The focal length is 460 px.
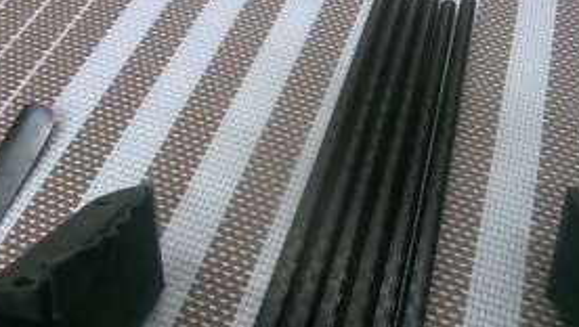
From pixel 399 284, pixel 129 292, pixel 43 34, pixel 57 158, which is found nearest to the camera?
pixel 129 292

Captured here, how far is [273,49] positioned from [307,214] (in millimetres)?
53

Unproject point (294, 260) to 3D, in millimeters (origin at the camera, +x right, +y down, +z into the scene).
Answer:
(1, 21, 98)

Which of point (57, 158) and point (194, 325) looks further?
point (57, 158)

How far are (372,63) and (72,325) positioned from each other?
0.313 feet

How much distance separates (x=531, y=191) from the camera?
0.352ft

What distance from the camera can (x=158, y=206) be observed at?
0.108 metres

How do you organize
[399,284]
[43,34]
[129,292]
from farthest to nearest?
[43,34]
[399,284]
[129,292]

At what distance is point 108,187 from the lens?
0.365 ft

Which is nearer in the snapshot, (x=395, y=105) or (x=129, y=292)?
(x=129, y=292)

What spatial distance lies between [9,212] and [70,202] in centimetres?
1.4

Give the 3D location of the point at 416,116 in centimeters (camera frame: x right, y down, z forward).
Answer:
(3.3, -1.2, 11.6)

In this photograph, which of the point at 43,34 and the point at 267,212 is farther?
the point at 43,34

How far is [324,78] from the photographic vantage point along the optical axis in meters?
0.126

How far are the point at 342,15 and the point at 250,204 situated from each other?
6.7cm

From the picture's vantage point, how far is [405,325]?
0.090m

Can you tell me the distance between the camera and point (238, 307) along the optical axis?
0.096 metres

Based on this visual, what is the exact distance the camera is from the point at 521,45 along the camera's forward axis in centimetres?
13.1

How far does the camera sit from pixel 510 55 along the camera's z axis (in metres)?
0.129

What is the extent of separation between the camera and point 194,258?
102 millimetres

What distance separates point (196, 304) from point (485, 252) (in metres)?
0.065

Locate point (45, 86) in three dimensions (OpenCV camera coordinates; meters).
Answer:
(-0.067, -0.021, 0.128)
